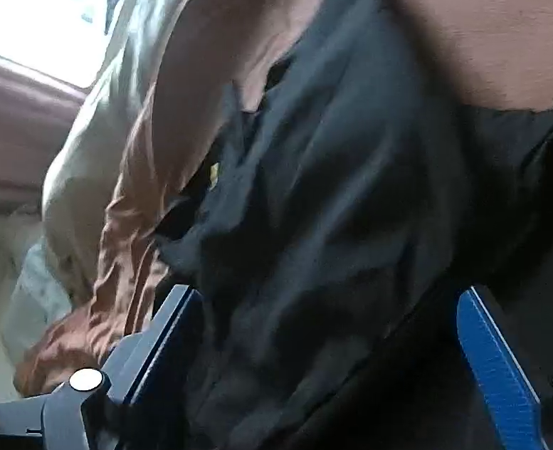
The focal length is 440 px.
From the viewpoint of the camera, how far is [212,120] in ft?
2.164

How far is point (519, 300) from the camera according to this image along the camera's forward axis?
15.1 cm

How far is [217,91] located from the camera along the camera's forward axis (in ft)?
2.104

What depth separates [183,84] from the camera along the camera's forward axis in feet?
2.163

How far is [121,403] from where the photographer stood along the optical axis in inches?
3.15

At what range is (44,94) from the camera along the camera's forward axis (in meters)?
1.256

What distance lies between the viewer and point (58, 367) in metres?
1.053

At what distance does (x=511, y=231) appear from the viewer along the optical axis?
0.526ft
